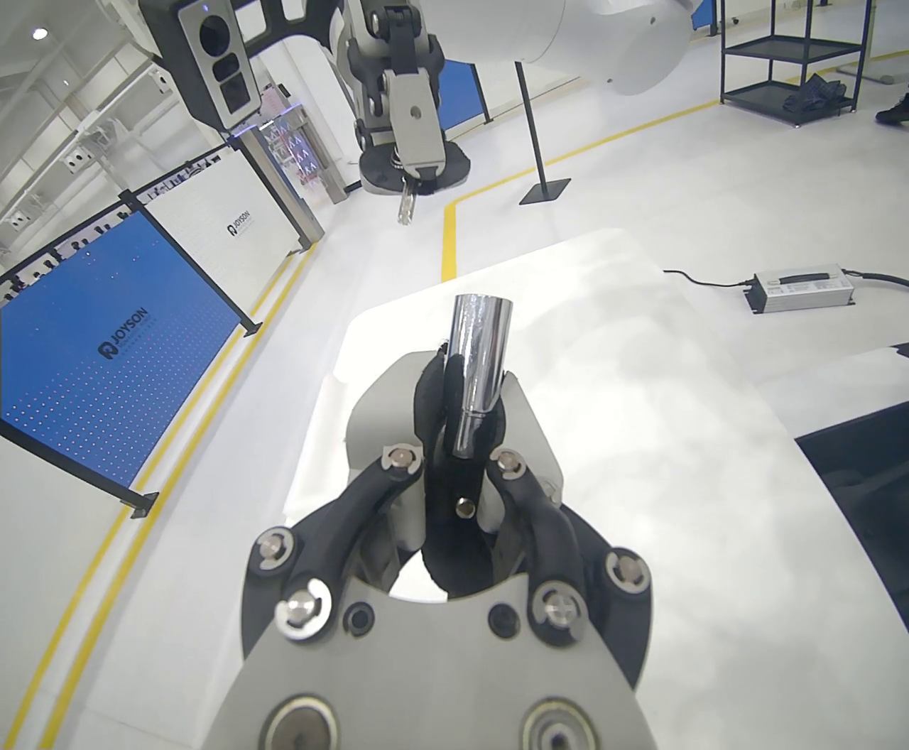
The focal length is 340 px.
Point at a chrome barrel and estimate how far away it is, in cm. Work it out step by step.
Pixel: (480, 370)
Edges: (462, 458), (484, 295)
Span in the image = √((484 - 462)² + (458 - 295)²) = 164 px
Physical span ≈ 5.2 cm
Distance from the camera = focal length · physical span / span in the image = 340 · 5.2 / 164 = 10.8 cm
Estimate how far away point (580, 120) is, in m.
3.021
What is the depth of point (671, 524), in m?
0.298
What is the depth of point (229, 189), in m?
2.850
